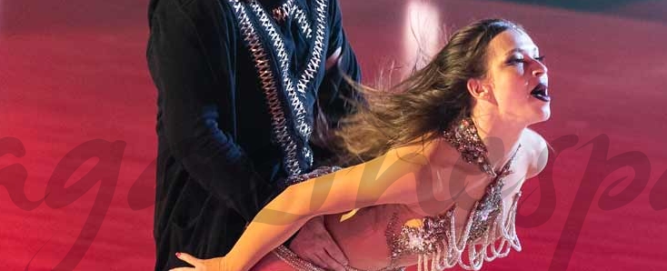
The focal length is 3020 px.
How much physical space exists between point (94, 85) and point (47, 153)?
2.46m

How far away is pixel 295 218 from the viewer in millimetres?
4386

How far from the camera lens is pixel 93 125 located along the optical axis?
459 inches

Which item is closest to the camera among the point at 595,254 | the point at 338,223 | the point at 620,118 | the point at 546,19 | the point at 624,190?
the point at 338,223

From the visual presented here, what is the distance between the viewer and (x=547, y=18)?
741 inches

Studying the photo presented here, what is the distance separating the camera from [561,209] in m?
10.2

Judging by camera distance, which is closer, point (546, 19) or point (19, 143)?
point (19, 143)

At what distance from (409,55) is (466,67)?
10.3 meters

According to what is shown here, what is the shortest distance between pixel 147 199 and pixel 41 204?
536mm

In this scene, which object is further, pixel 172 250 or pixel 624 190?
pixel 624 190

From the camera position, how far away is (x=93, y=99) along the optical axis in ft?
41.3

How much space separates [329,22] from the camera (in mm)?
4885

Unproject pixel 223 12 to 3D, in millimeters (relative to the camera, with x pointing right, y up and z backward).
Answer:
(-162, 180, -4414)

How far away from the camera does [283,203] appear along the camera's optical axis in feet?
14.4

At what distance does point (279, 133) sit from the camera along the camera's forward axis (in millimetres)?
4631

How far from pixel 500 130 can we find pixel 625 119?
8454mm

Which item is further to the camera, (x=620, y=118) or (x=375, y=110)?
(x=620, y=118)

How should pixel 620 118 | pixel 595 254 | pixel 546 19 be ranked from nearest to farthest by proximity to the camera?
pixel 595 254, pixel 620 118, pixel 546 19

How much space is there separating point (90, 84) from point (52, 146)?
2302 mm

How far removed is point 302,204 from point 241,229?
284 mm

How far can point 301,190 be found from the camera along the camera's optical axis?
4.40 m

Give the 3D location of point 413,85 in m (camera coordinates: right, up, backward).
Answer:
(0.12, 0.08, -4.73)

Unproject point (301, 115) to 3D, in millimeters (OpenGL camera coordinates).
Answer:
(-50, 30, -4693)
